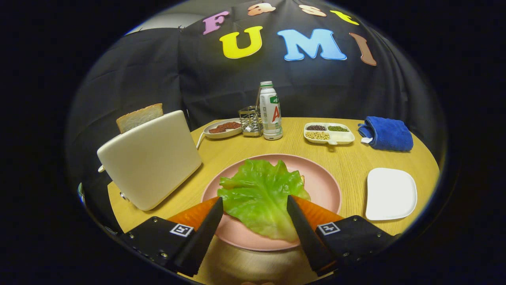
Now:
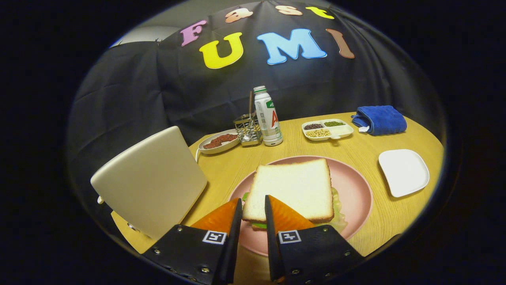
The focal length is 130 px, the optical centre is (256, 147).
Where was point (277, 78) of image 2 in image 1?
[292, 75]
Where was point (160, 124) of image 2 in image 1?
[174, 105]
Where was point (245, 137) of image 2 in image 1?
[247, 128]
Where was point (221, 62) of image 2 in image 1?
[239, 53]
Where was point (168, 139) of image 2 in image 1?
[172, 122]
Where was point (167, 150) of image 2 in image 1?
[168, 132]
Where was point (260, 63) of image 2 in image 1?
[277, 58]
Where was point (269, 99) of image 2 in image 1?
[273, 94]
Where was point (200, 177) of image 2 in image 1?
[195, 159]
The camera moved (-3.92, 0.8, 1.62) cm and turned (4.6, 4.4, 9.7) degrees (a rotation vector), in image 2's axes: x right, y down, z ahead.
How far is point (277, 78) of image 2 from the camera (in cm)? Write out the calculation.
In image 1: (292, 75)
Lens distortion: too large to triangulate
Depth ≈ 64.3 cm
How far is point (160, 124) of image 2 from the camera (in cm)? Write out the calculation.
In image 1: (174, 105)
Lens distortion: too large to triangulate
Depth ≈ 83.7 cm
